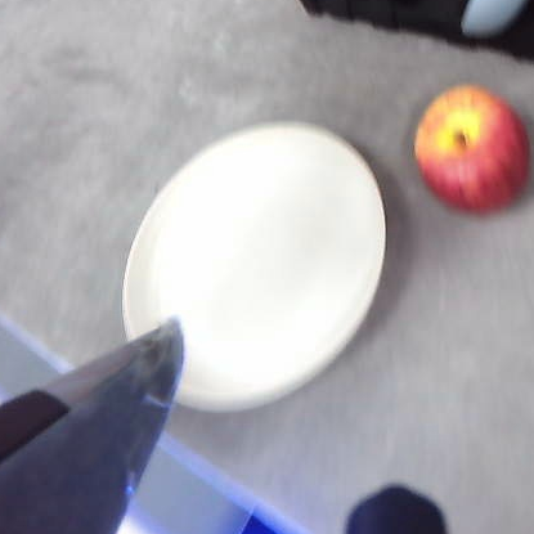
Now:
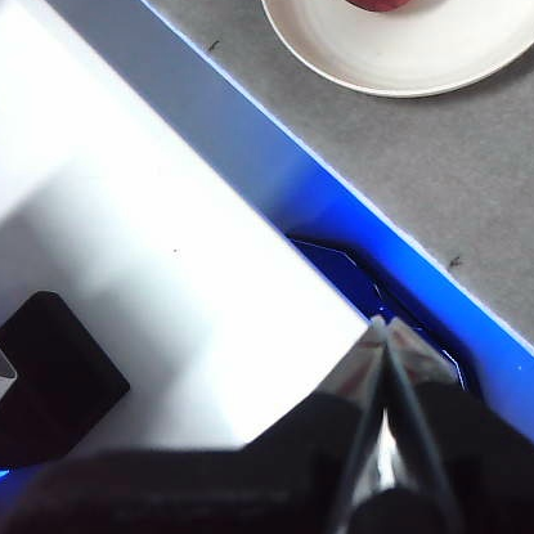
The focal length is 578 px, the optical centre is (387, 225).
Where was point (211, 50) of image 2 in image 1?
hidden
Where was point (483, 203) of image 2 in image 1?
[360, 486]
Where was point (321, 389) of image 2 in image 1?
on the gripper
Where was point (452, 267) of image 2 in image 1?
out of view
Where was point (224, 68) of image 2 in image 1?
hidden
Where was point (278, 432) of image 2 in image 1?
on the gripper
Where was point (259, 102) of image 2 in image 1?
hidden
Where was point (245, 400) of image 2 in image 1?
out of view
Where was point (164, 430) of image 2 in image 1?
out of view
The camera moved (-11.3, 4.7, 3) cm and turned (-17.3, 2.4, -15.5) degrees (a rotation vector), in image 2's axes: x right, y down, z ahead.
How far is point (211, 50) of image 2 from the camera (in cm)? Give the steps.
Same point in image 1: hidden, so can't triangulate
Estimated depth ≈ 39.2 cm
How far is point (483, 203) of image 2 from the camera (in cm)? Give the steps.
Same point in image 1: (360, 486)
Lens distortion: small
Corrected for the turn = (360, 486) rotated by (17.3, -2.4, 15.5) degrees = (298, 280)
Shift in x = 298 − 483 = -185 px
Pixels from centre = 298 − 387 = -89 px
Depth = (focal length × move right − pixels from centre × move ahead) ÷ shift = (578 × (-11.3) − (-89) × 3) ÷ (-185) = (-6531.4 − (-267)) ÷ (-185) = -6264.4 ÷ (-185) = 33.9 cm
